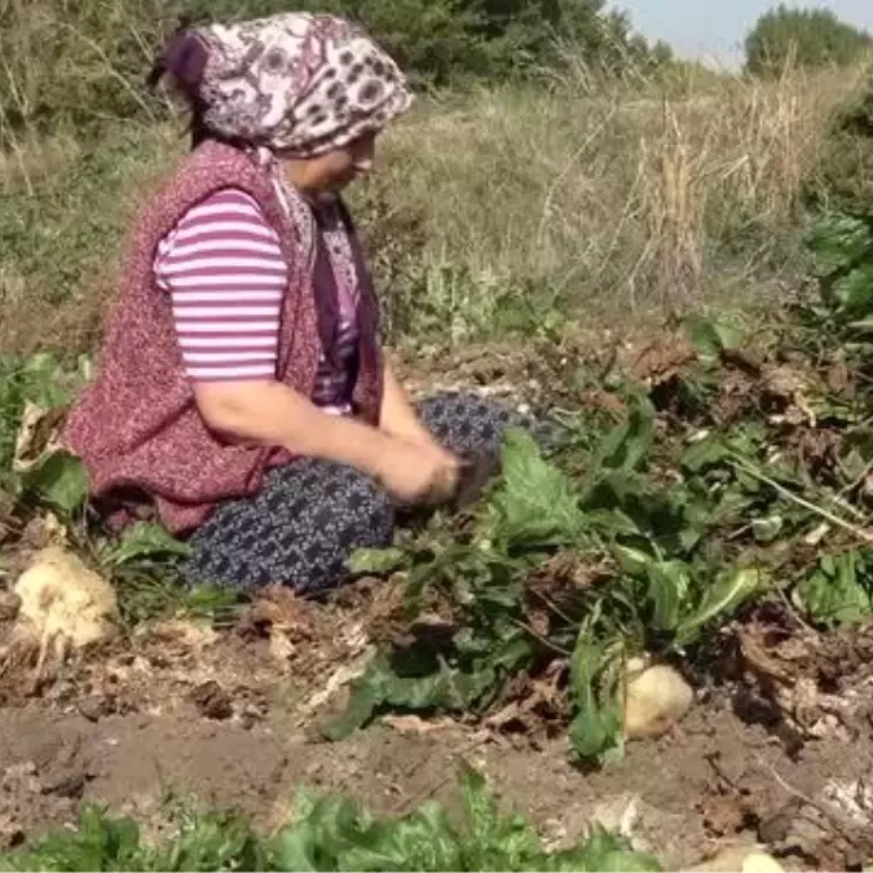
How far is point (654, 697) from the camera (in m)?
2.744
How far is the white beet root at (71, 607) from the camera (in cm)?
330.1
